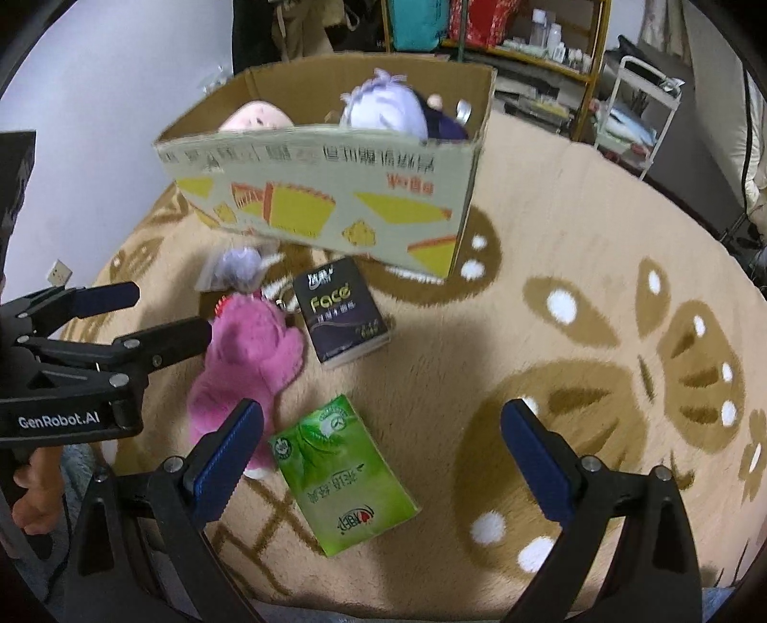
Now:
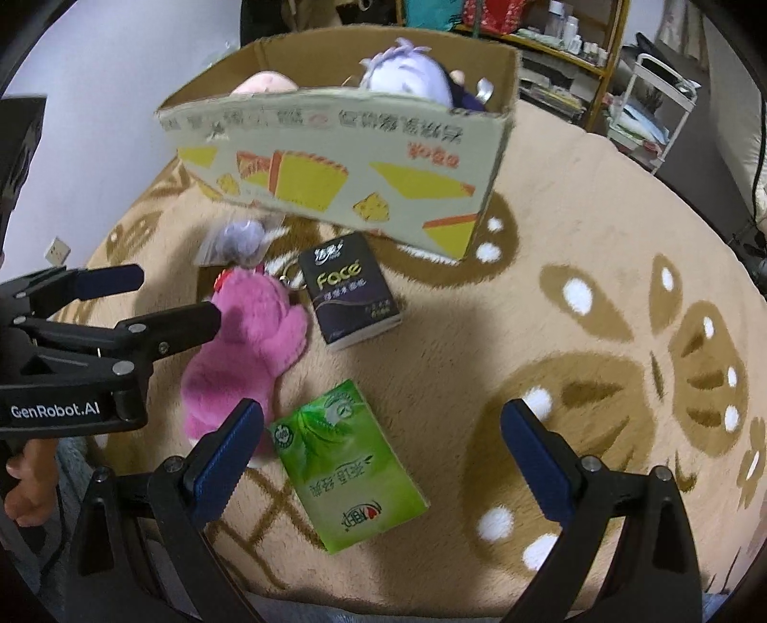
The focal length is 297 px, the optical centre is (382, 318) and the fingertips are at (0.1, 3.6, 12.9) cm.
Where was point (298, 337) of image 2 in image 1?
[295, 357]
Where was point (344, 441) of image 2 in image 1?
[337, 451]
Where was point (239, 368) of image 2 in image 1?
[241, 386]
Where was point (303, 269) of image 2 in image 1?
[298, 293]
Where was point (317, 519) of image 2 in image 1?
[315, 525]
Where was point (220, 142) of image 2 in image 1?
[216, 174]
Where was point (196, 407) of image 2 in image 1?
[202, 423]
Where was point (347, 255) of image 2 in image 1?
[338, 279]
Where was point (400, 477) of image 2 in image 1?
[392, 484]
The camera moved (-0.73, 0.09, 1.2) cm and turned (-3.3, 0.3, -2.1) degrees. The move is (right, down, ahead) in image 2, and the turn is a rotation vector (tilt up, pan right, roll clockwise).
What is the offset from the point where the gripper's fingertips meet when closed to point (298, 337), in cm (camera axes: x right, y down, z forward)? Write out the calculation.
Match in image 1: (295, 357)
Lens distortion: small
With the camera's turn undone = (295, 357) rotated by (3.3, -0.3, 2.1) degrees = (293, 337)
Parallax in x = 293 - 298 = -5 px, too small to triangulate
Depth by eye ≈ 16.5 cm
Right of the camera = (x - centre x) × depth / focal length = (298 - 382) × 16.5 / 297 = -4.7 cm
Down from the camera = (y - centre y) × depth / focal length = (337 - 318) × 16.5 / 297 = 1.1 cm
From the fingertips = (right, down, depth) - fingertips = (-4.7, 1.1, 16.5) - (0.1, 3.6, 12.9) = (-4.8, -2.5, 3.6) cm
Between the fingers? no
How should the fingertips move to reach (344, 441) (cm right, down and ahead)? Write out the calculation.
Match in image 1: (337, 451)
Lens distortion: too large to triangulate
Depth by eye ≈ 12.5 cm
Right of the camera ≈ -1.7 cm
Down from the camera ≈ 5.6 cm
From the fingertips = (right, down, depth) - fingertips = (-1.7, 5.6, 12.5) - (0.1, 3.6, 12.9) = (-1.8, 2.0, -0.4) cm
Between the fingers? maybe
